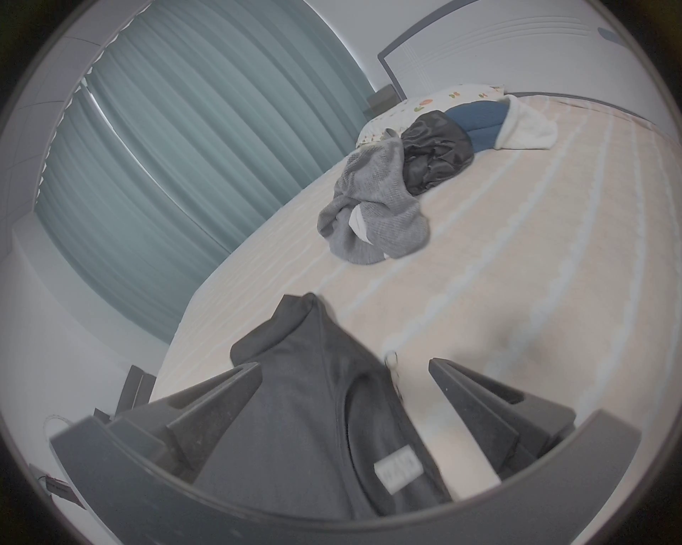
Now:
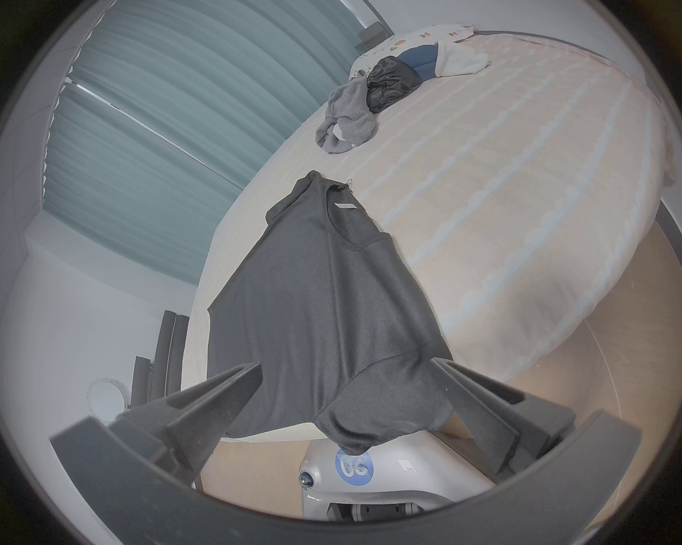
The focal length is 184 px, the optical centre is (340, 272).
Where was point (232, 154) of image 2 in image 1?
[223, 212]
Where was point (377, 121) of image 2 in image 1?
[425, 215]
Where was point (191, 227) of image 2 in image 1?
[171, 282]
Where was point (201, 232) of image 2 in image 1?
[180, 290]
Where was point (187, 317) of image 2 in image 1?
[153, 377]
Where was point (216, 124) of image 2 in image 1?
[211, 177]
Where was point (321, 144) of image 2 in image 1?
[325, 234]
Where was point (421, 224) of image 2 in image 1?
out of view
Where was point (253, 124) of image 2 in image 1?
[250, 183]
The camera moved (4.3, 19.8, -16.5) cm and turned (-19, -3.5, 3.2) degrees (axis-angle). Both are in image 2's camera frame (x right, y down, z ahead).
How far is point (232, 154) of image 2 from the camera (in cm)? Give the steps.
Match in image 1: (223, 212)
Lens distortion: too large to triangulate
Depth: about 124.6 cm
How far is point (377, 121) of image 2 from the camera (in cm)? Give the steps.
Match in image 1: (425, 215)
Lens distortion: too large to triangulate
Depth: about 37.8 cm
